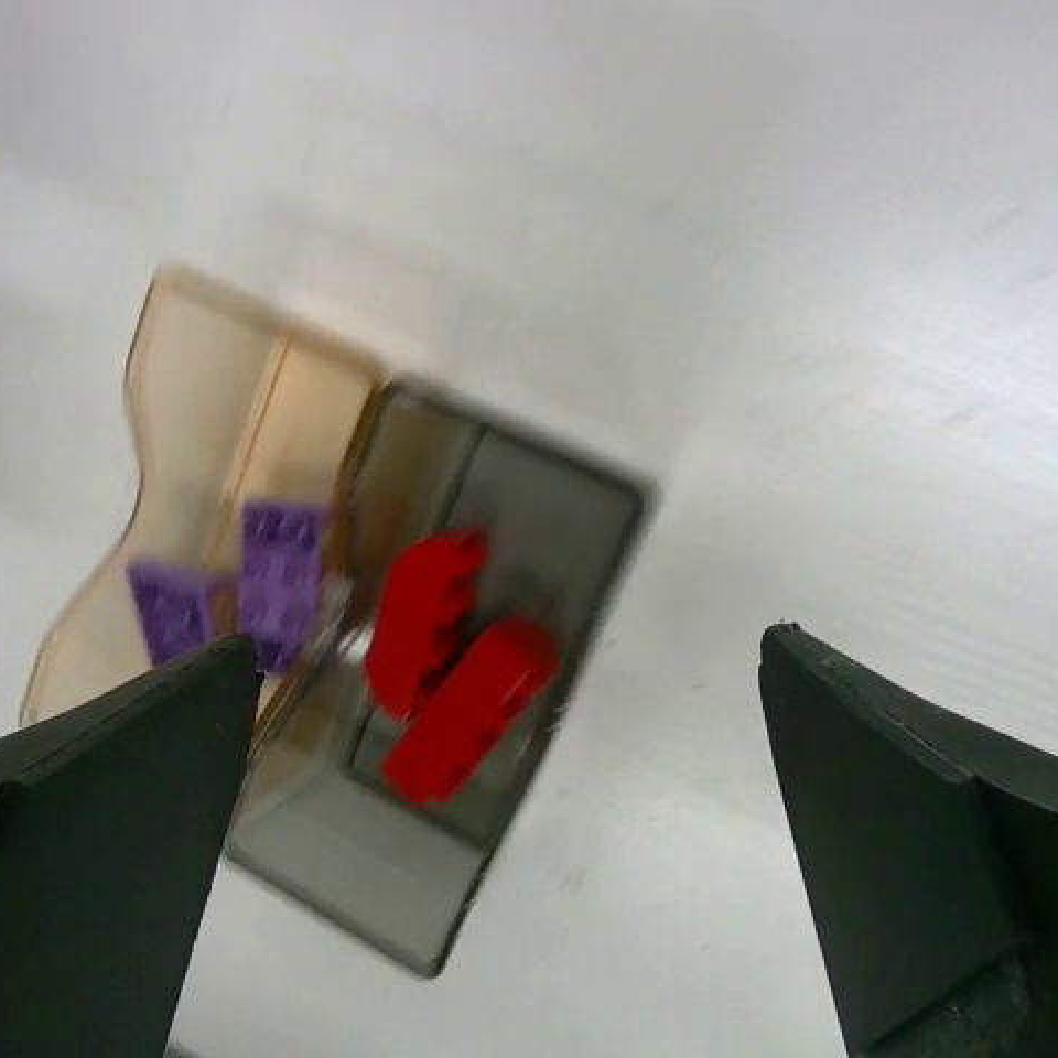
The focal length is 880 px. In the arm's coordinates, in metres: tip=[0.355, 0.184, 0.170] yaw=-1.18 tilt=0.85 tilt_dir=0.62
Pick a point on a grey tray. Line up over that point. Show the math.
Grey tray: pixel (556, 497)
Where the gripper would land: (631, 571)
Error right in the image ~ -0.026 m
Error up in the image ~ 0.025 m
Image right, in the arm's axes = (cos(yaw), sin(yaw)) = (cos(-1.18), sin(-1.18)) = (0.381, -0.925)
Image up, in the arm's axes = (-sin(yaw), cos(yaw)) = (0.925, 0.381)
Move = error right * image right + error up * image up = -0.026 * (0.381, -0.925) + 0.025 * (0.925, 0.381) = (0.013, 0.034) m
New position = tip + move = (0.355, 0.184) + (0.013, 0.034) = (0.368, 0.218) m
Distance to move = sqrt(0.013**2 + 0.034**2) = 0.036 m
Lined up before moving (within 0.02 m)? 0.036 >= 0.02, so no
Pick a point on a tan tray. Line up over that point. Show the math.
Tan tray: pixel (203, 397)
Where the gripper would land: (631, 571)
Error right in the image ~ -0.157 m
Error up in the image ~ 0.063 m
Image right, in the arm's axes = (cos(yaw), sin(yaw)) = (cos(-1.18), sin(-1.18)) = (0.381, -0.925)
Image up, in the arm's axes = (-sin(yaw), cos(yaw)) = (0.925, 0.381)
Move = error right * image right + error up * image up = -0.157 * (0.381, -0.925) + 0.063 * (0.925, 0.381) = (-0.002, 0.169) m
New position = tip + move = (0.355, 0.184) + (-0.002, 0.169) = (0.353, 0.353) m
Distance to move = sqrt((-0.002)**2 + 0.169**2) = 0.169 m
Lined up before moving (within 0.02 m)? 0.169 >= 0.02, so no
